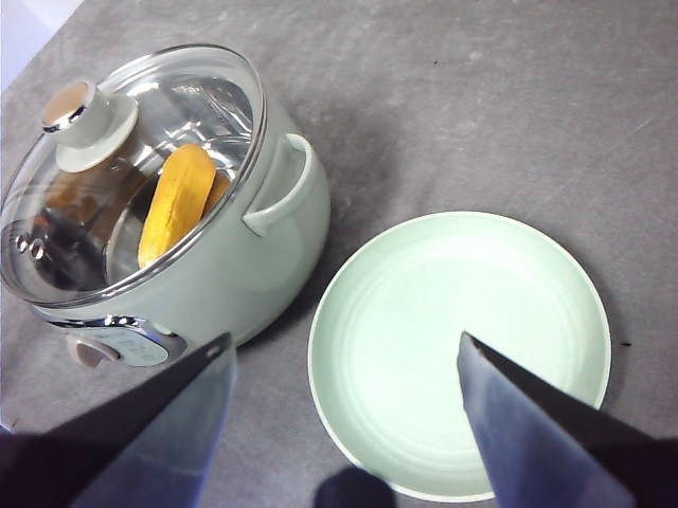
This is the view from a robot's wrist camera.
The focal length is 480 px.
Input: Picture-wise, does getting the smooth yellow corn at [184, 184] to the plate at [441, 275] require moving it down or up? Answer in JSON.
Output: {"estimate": "down"}
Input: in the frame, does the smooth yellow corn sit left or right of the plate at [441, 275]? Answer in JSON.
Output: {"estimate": "left"}
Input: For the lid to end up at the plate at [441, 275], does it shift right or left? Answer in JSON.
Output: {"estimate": "right"}
